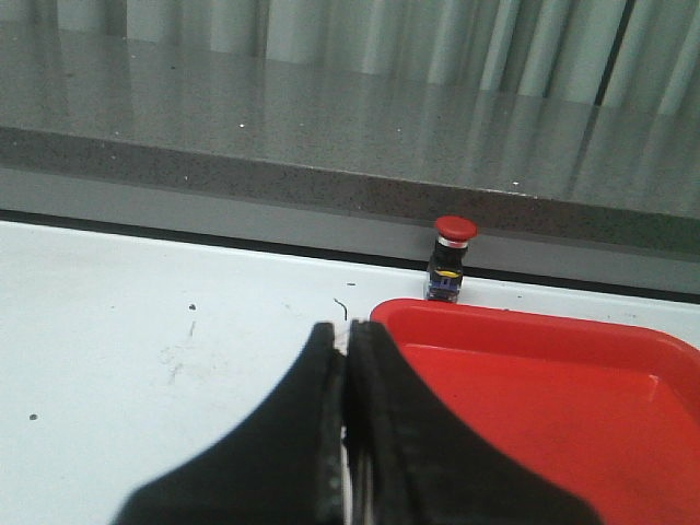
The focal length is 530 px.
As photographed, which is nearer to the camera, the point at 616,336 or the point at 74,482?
the point at 74,482

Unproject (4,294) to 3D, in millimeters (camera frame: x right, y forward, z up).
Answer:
(-273, 426, -45)

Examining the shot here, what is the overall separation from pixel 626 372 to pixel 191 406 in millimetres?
333

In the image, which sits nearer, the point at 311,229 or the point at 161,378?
the point at 161,378

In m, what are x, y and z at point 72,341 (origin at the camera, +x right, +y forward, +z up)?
(-0.199, 0.387, -0.074)

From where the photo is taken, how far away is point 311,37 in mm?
1066

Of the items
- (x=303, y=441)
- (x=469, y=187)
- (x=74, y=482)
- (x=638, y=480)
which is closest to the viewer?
(x=303, y=441)

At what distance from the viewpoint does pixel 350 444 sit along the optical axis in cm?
10.3

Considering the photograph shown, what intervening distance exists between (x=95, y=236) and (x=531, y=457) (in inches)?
17.02

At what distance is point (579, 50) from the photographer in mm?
1067

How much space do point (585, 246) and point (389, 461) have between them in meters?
0.52

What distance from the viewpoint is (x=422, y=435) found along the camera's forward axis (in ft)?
0.24

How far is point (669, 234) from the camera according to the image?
1.733 ft

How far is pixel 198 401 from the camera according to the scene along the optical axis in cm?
34.9

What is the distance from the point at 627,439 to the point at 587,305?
0.600 ft

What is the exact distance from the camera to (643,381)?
16.79 inches

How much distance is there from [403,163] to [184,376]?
30.8cm

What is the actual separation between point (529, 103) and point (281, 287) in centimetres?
74.3

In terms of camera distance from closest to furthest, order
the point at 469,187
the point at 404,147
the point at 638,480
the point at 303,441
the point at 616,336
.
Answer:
1. the point at 303,441
2. the point at 638,480
3. the point at 616,336
4. the point at 469,187
5. the point at 404,147

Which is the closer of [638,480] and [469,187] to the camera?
[638,480]

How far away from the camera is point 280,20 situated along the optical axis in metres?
1.04

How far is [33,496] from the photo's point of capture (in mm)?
277

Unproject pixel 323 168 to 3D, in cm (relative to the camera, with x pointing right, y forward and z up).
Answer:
(-2.6, 50.8, 6.6)
